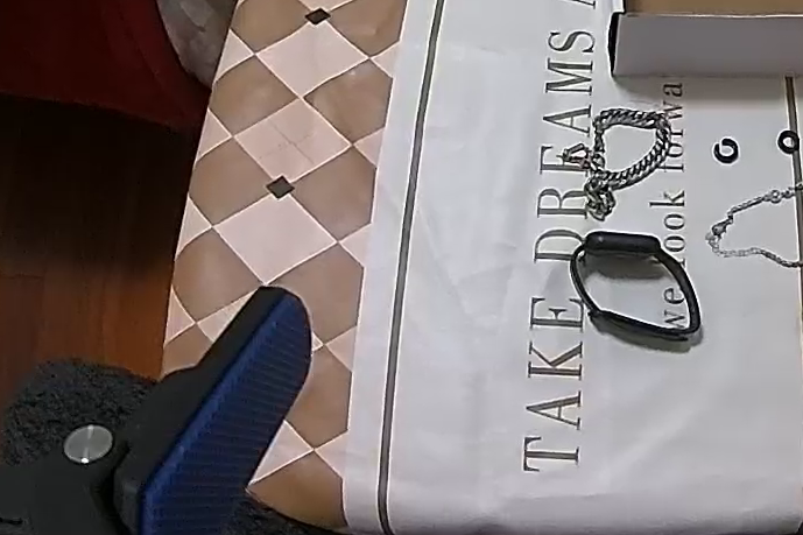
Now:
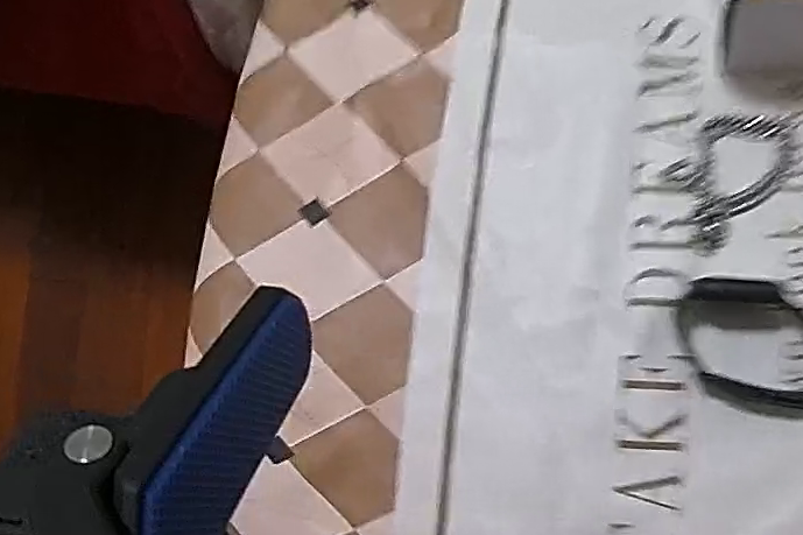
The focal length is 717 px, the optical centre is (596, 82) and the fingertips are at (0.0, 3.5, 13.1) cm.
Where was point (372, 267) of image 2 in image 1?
[328, 231]
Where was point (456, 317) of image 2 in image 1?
[397, 270]
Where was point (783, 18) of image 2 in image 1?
[659, 31]
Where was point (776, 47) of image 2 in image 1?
[653, 55]
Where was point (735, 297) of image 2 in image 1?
[622, 250]
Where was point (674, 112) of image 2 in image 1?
[575, 105]
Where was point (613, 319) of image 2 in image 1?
[525, 270]
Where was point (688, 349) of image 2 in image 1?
[584, 293]
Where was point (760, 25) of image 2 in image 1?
[638, 37]
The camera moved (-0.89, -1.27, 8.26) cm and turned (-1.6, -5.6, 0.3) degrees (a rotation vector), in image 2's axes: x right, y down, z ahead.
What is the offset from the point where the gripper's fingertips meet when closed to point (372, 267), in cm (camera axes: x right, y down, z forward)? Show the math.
Match in image 1: (328, 231)
Lens distortion: large, but it mostly cancels out here
Without the rotation = (328, 231) rotated by (1.6, 5.6, -0.3) degrees = (407, 207)
Shift in y = 207 - 267 = -60 px
Pixels from centre = 207 - 82 = 125 px
Depth = (focal length * move down - pixels from centre * move ahead) / shift = (717 * (-1.27) - 125 * 8.26) / (-60) = (-910.59 - 1032.5) / (-60) = -1943.09 / (-60) = 32.4 cm
Right of the camera ~ -10.7 cm
Down from the camera ~ 8.8 cm
Offset = (right, down, depth) - fingertips = (-10.7, 8.8, 32.4) - (0.0, 3.5, 13.1) = (-10.7, 5.3, 19.3) cm
Would the fingertips close on that exact spot? no
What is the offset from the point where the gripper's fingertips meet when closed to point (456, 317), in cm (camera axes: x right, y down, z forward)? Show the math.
Match in image 1: (397, 270)
Lens distortion: small
Without the rotation = (397, 270) rotated by (1.6, 5.6, -0.3) degrees = (473, 246)
Shift in y = 246 - 317 = -71 px
Pixels from centre = 246 - 82 = 164 px
Depth = (focal length * move down - pixels from centre * move ahead) / shift = (717 * (-1.27) - 164 * 8.26) / (-71) = (-910.59 - 1354.64) / (-71) = -2265.23 / (-71) = 31.9 cm
Right of the camera ~ -6.6 cm
Down from the camera ~ 11.0 cm
Offset = (right, down, depth) - fingertips = (-6.6, 11.0, 31.9) - (0.0, 3.5, 13.1) = (-6.6, 7.5, 18.8) cm
Would the fingertips close on that exact spot? no
